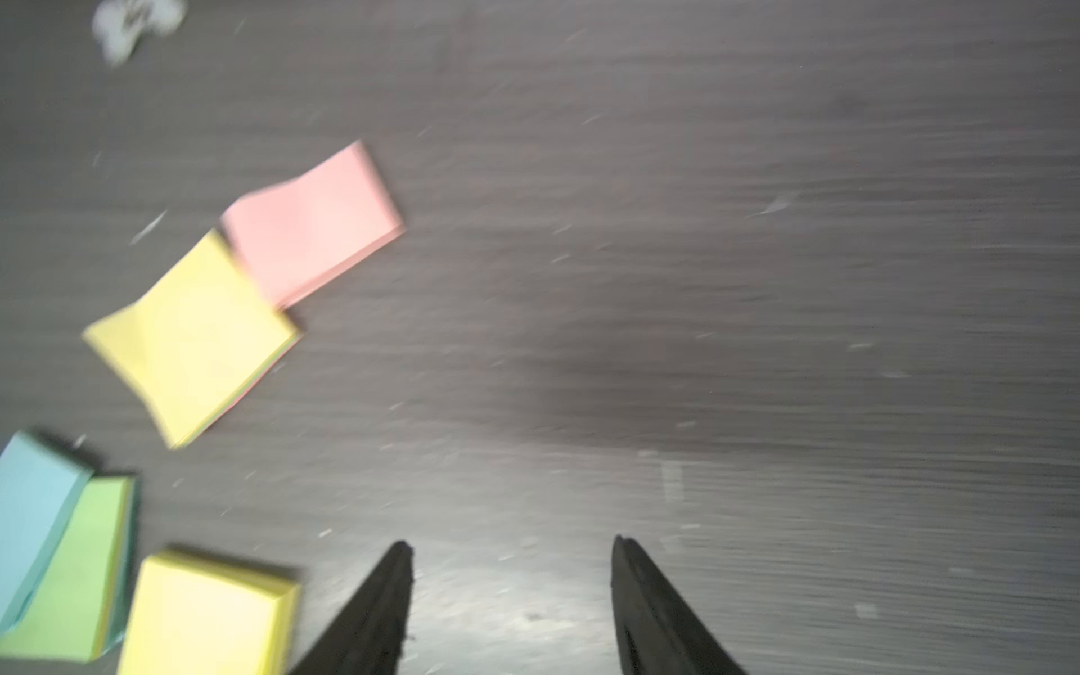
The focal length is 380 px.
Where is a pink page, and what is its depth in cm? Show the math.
Position in the image: (313, 223)
Opposite edges: (241, 263), (385, 190)
Size in pixels = sqrt((385 - 241)**2 + (263 - 190)**2) = 161 px
Physical size ~ 7.8 cm
Distance from the camera = focal length * physical size / size in pixels = 380 * 7.8 / 161 = 18.4 cm
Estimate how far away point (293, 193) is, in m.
0.19
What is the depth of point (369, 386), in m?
0.19
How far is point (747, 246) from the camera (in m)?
0.18
